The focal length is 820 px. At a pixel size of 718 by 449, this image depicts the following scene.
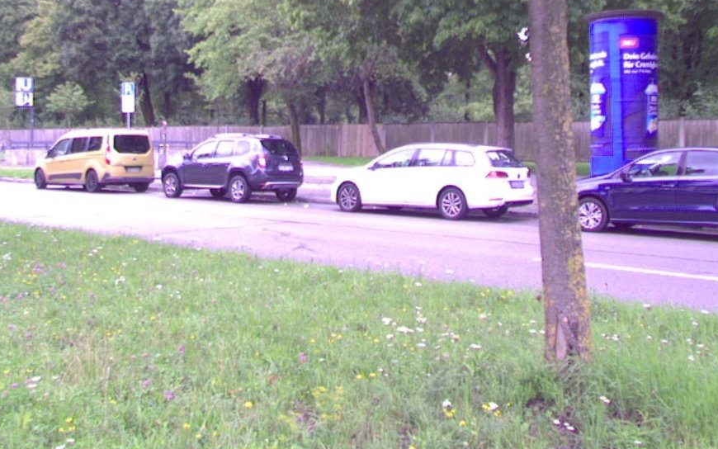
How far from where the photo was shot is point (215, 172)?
68.1 ft

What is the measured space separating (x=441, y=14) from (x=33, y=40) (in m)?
57.8

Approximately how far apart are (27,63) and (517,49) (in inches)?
2207

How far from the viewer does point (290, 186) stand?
66.5 feet

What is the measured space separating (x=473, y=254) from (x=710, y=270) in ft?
9.06

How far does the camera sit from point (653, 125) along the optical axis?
1673 centimetres

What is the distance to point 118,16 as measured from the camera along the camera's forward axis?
69485 mm

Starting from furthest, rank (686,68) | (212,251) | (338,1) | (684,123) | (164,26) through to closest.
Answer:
(164,26), (686,68), (684,123), (338,1), (212,251)

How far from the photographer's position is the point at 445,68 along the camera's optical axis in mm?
29591

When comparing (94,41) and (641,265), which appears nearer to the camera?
(641,265)

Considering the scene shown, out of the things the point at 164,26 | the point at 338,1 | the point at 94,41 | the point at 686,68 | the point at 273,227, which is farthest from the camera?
the point at 94,41

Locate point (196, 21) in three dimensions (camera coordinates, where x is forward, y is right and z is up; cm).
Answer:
(4012, -808, 982)

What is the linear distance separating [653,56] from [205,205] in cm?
1067

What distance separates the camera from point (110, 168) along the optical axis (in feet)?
76.6

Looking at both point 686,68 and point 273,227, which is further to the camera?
point 686,68

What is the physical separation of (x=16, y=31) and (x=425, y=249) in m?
73.3

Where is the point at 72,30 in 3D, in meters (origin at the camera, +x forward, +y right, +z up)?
(60.23, -21.43, 14.04)

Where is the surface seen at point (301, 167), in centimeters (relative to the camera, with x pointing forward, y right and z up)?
(2063, -144, 141)

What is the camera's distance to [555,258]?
1038cm

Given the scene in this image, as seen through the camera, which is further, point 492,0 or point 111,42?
point 111,42

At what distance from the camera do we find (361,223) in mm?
15382

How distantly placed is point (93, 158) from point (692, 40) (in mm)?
27218

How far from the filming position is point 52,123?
70.0 metres
